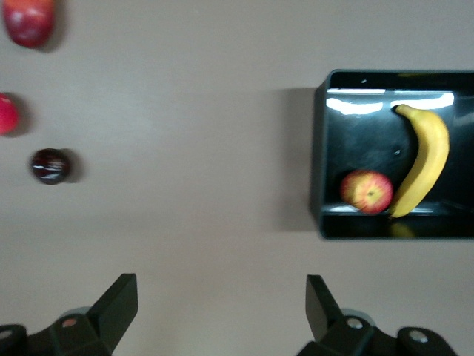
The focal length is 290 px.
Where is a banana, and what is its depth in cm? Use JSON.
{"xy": [430, 127], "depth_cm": 45.7}
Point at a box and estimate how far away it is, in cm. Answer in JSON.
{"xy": [359, 133], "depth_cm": 49.4}
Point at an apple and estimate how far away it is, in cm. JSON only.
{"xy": [366, 188], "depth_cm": 44.3}
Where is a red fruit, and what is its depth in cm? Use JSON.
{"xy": [9, 114], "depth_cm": 45.8}
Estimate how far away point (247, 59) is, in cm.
47.5
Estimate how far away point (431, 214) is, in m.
0.516
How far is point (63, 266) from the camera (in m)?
0.540
